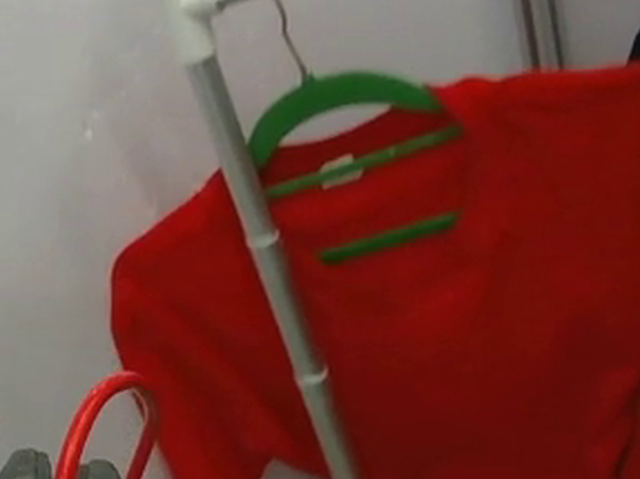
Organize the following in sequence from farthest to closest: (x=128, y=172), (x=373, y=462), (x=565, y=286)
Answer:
(x=373, y=462)
(x=128, y=172)
(x=565, y=286)

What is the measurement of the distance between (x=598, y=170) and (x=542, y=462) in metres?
0.271

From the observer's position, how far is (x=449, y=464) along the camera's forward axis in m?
0.812

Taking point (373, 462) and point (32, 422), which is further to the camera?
point (373, 462)

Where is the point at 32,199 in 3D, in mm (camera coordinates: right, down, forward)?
(-201, -31, 666)

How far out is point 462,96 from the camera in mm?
600

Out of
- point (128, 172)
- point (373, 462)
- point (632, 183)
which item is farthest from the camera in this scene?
point (373, 462)

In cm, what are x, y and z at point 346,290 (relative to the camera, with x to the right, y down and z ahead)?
(1.6, 3.6, 69.1)

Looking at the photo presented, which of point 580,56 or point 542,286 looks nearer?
point 542,286

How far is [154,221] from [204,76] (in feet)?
0.601

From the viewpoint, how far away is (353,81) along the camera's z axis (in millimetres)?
597

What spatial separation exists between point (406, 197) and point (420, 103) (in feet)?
0.231

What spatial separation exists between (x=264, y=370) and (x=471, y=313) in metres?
0.160

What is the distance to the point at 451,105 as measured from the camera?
0.602m

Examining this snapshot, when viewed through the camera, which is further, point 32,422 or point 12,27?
point 32,422

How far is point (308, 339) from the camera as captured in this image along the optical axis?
2.260 ft

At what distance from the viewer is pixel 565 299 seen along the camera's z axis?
2.210 feet

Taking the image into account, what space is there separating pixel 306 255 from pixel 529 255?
13.9 centimetres

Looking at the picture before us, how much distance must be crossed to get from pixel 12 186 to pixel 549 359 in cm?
38.5

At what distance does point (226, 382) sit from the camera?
2.474 feet

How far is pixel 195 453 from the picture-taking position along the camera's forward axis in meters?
0.761

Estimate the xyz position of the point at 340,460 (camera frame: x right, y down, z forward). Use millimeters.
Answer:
(14, 165, 735)

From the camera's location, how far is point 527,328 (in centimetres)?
68.7
